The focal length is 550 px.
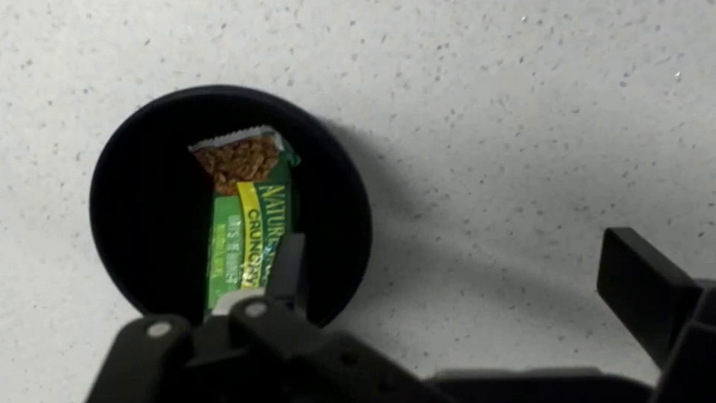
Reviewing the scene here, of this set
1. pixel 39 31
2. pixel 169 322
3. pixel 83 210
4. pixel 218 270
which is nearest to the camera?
pixel 169 322

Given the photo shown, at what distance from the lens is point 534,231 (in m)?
0.287

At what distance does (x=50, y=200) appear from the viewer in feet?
0.995

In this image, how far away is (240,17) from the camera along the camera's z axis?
0.853 ft

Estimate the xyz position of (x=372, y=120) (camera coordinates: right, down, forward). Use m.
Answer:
(0.007, -0.040, 0.273)

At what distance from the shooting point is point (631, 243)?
0.474ft

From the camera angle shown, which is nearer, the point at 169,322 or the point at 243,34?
the point at 169,322

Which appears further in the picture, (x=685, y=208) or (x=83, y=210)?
(x=83, y=210)

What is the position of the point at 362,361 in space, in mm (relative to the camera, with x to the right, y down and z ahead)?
(1, 26, 90)

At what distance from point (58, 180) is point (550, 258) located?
10.65 inches

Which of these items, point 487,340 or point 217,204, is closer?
point 217,204

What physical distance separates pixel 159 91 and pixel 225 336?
19.8 centimetres

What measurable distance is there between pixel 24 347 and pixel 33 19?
202 mm

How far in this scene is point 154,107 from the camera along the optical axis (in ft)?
0.700

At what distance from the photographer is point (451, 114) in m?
0.269

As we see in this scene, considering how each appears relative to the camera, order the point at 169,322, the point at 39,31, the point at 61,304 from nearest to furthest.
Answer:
the point at 169,322 → the point at 39,31 → the point at 61,304

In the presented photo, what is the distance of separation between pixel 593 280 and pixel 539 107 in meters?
0.100

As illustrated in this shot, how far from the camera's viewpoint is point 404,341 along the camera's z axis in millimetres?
318

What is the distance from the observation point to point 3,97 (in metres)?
0.284

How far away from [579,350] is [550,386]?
24.3 cm

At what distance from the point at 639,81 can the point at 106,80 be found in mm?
260

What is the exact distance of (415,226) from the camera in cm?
29.1

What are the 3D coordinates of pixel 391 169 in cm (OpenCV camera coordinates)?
(1.7, -1.6, 28.1)
